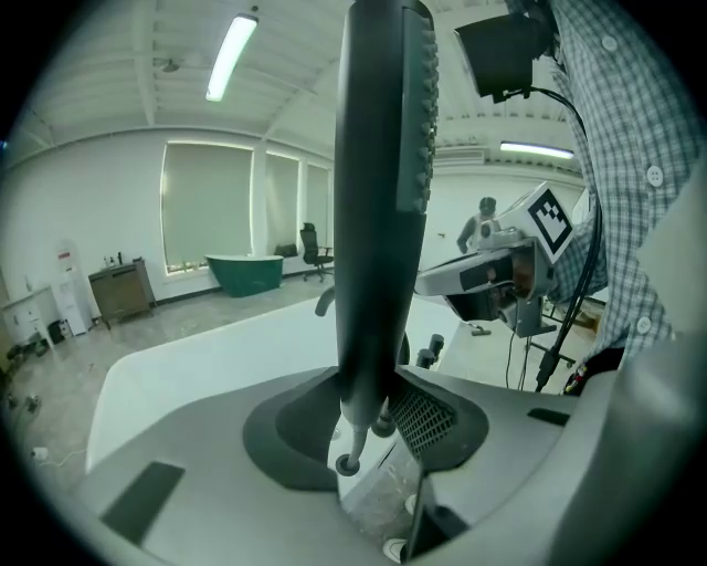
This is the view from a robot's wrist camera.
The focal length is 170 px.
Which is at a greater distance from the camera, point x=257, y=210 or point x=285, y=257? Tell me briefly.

Comparing point x=285, y=257 and point x=257, y=210, the more distant object is point x=285, y=257.

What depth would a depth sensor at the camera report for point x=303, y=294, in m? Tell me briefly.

In camera coordinates, point x=303, y=294 has a depth of 2.75 m.

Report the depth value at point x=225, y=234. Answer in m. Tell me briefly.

From the viewpoint of this photo, point x=225, y=234 is 2.60 m away.

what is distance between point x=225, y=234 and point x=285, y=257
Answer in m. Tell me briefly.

The real-world distance between point x=225, y=234 and point x=285, y=257 is approximately 1.30 m.

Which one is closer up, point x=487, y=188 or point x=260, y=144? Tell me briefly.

In the depth comparison of point x=487, y=188 and point x=260, y=144, the closer one is point x=260, y=144.

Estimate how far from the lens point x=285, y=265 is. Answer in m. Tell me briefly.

From the viewpoint of this photo, point x=285, y=265 is 3.52 m away.

